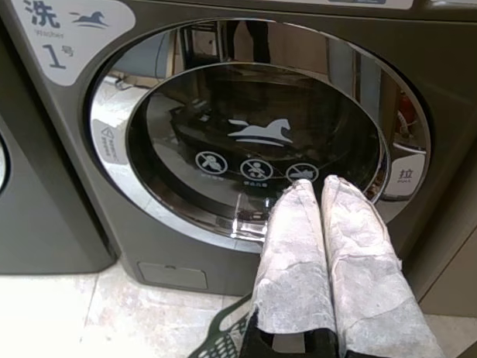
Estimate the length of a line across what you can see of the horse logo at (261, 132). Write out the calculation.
True span ≈ 8.1 cm
Endpoints: (228, 133), (282, 132)
Span in pixels = √((282 - 228)² + (133 - 132)²) = 54 px
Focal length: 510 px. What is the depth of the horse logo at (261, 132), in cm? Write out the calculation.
Distance from the camera = focal length × true span / span in pixels = 510 × 8.1 / 54 = 76.5 cm
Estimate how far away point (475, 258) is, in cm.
100.8
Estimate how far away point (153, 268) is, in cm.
118.4
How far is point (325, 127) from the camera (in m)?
0.729
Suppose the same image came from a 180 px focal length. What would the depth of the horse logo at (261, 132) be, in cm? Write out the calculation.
Distance from the camera = focal length × true span / span in pixels = 180 × 8.1 / 54 = 27.0 cm
